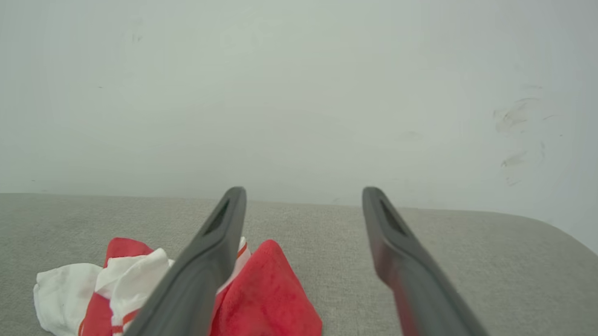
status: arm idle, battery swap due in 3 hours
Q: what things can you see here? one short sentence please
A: there's a crumpled red and white cloth on a grey surface, a pale wall behind it, and two gripper fingers.
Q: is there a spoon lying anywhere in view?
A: no, there's no spoon
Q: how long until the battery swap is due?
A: the battery swap is due in 3 hours.
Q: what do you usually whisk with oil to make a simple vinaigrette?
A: vinegar
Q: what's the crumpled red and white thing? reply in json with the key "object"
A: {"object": "cloth"}
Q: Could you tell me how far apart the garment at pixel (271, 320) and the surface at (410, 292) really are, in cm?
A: approximately 18.1 centimetres
